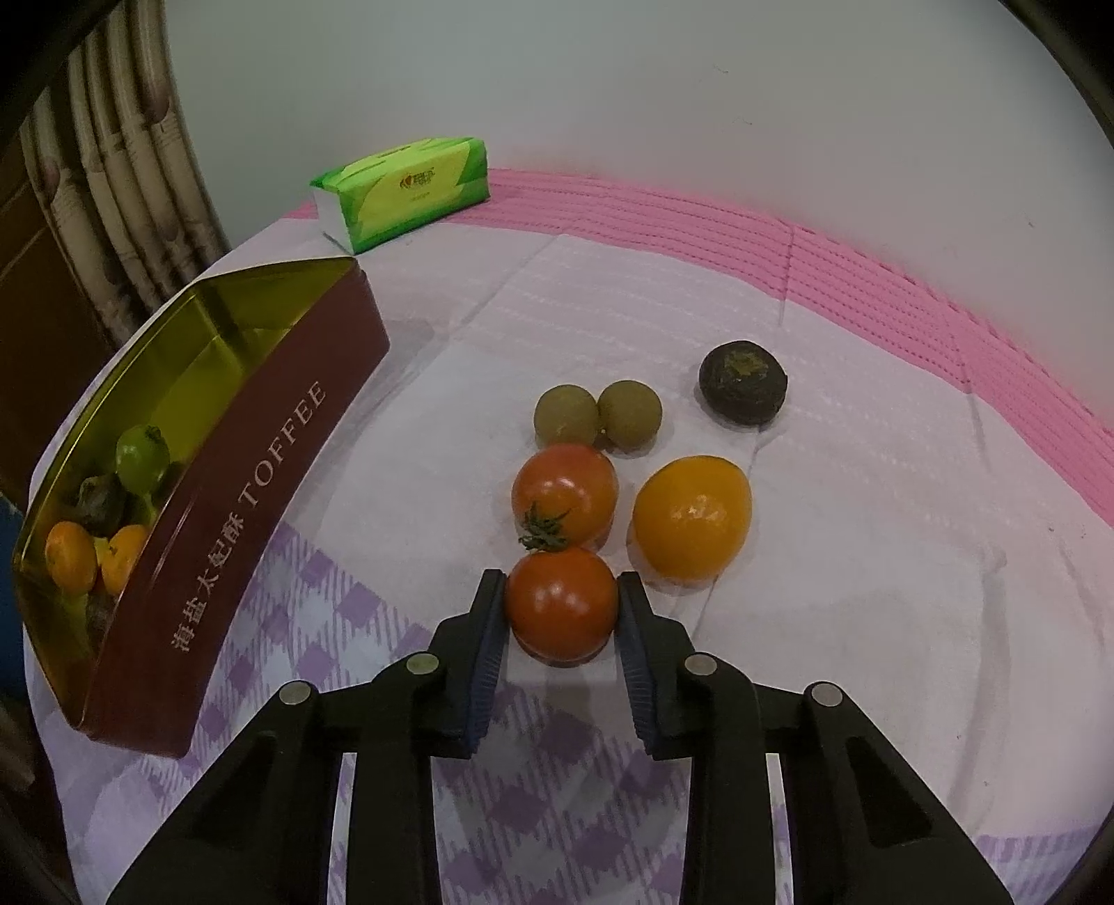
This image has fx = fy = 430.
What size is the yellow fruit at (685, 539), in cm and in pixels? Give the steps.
Physical span ≈ 3.9 cm
Opposite edges: (675, 585), (706, 456)
Apparent span = √((706 - 675)² + (585 - 456)²) = 133 px
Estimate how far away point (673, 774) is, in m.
0.10
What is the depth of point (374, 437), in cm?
16.7
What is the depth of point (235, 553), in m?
0.12
